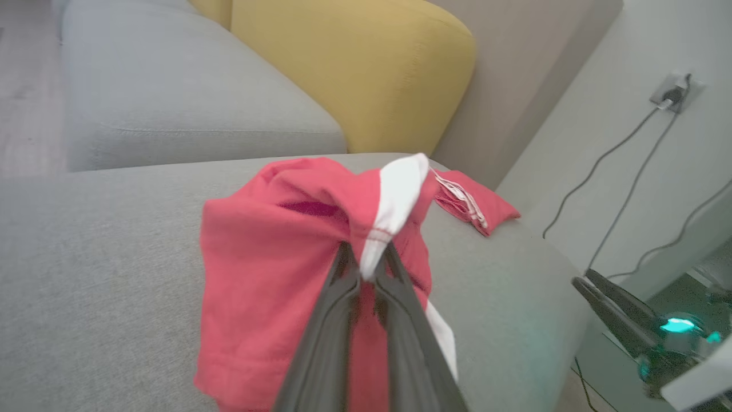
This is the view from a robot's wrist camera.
How far does the camera sit from the point at [461, 135]? Tell me briefly.
Answer:
I'd estimate 0.910m.
Report the depth difference of the point at [636, 197] with respect to the point at [193, 293]. Tell me briefly.
Answer:
It's 0.576m deeper.
Which one's nearer, the point at [667, 62] or the point at [270, 58]? Tell me briefly.
Answer:
That would be the point at [667, 62].
Estimate depth: the point at [110, 234]. Tell me briefly.
Answer:
About 0.237m.
Tell me the distance between the point at [110, 234] and the point at [270, 58]. Tell me briefly.
Answer:
~1.053m
From the camera, how far is the point at [309, 148]? Tell me briefly.
Answer:
Close to 0.680m.
